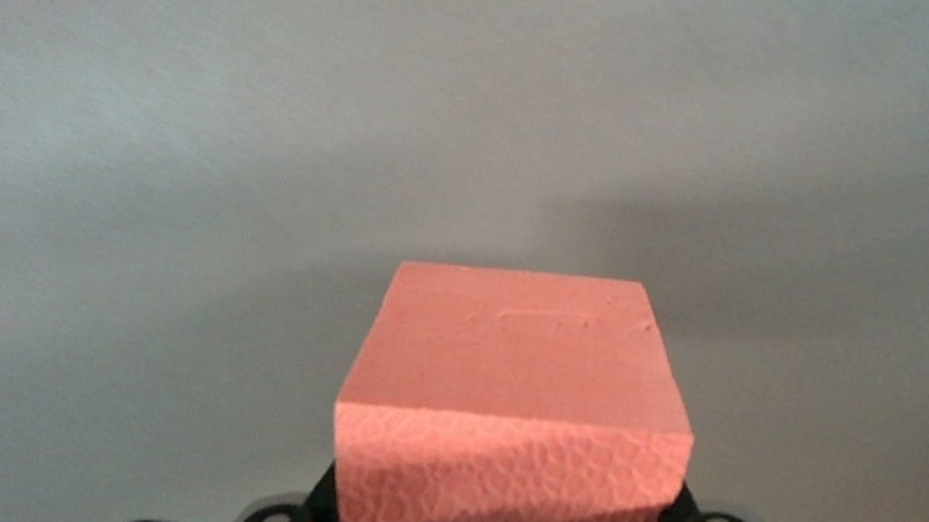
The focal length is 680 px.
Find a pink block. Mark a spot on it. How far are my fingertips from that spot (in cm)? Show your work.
Where the fingertips would meet: at (510, 481), depth ~ 16.4 cm
Pink block: at (514, 431), depth ~ 11.1 cm
Forward = object depth - fingertip depth = 11.1 - 16.4 = -5.3 cm
Right of the fingertips ~ 0.4 cm
Down from the fingertips ~ -2.8 cm
Distance = sqrt(forward**2 + right**2 + down**2) = sqrt((-5.3)**2 + 0.4**2 + (-2.8)**2) = 6.0 cm
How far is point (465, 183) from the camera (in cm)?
24.9
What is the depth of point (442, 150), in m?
0.246
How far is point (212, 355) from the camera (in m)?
0.262
